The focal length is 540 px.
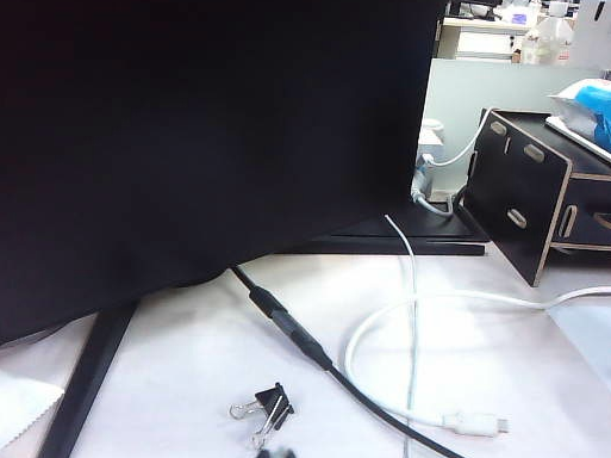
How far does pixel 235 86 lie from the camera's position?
33.9 cm

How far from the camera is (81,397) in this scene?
328 millimetres

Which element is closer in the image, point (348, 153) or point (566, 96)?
point (348, 153)

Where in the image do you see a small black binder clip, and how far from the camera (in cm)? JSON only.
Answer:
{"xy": [275, 404], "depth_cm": 31.1}

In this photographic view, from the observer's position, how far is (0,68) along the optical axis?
255 millimetres

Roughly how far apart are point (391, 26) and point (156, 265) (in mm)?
241

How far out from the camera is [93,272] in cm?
32.7

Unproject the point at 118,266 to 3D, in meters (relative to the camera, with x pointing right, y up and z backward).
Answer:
(-0.114, -0.023, -0.337)

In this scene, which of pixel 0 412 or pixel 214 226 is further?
pixel 214 226

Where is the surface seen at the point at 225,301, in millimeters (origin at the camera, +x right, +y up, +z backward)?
(-65, -59, -443)

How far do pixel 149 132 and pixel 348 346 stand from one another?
0.20 m

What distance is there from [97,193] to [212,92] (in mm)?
89

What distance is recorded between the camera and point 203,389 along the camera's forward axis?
347mm

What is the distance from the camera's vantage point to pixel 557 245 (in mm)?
471

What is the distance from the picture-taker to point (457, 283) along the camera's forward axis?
1.609 feet

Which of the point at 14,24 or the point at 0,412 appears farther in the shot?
the point at 0,412

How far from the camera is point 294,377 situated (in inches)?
14.21

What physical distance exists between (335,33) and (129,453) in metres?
0.29
